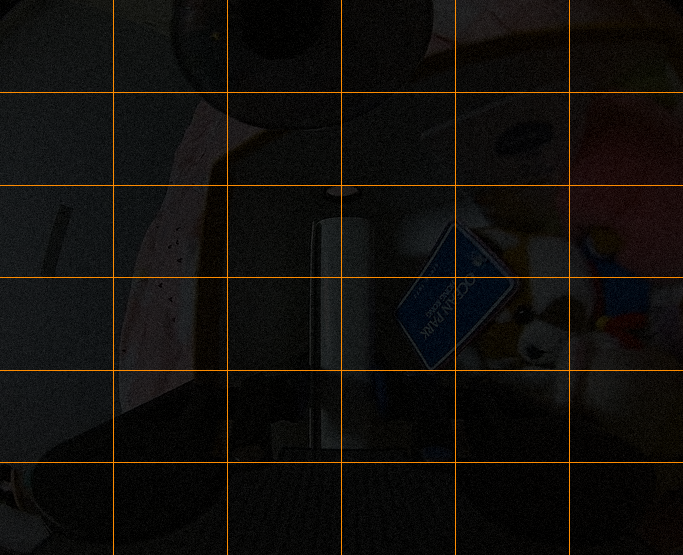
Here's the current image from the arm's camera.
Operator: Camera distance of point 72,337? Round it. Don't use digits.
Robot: one hundred twenty-seven centimetres
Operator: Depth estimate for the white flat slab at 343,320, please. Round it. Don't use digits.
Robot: thirteen centimetres
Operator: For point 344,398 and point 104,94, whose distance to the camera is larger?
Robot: point 104,94
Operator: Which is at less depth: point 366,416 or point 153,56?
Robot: point 366,416
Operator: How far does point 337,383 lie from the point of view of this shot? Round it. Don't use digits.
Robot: twelve centimetres
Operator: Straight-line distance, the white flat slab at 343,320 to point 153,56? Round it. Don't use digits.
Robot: two hundred fifty centimetres
